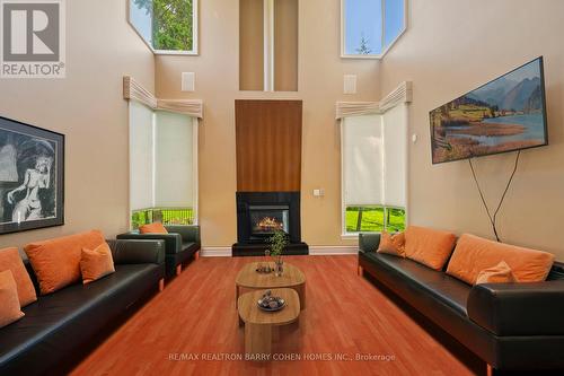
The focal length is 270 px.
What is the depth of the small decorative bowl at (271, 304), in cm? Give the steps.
Edge pixels: (257, 305), (285, 303)
True span ~ 23.6 cm
Span in pixels = sqrt((285 - 257)**2 + (305 - 303)**2) = 28 px
Distance = focal length * true span / span in pixels = 270 * 23.6 / 28 = 227.6 cm
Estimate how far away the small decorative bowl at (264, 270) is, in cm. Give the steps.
Edge pixels: (255, 270), (274, 270)
True span ~ 22.2 cm
Span in pixels = 274 - 255 = 19 px
Distance = focal length * true span / span in pixels = 270 * 22.2 / 19 = 315.5 cm
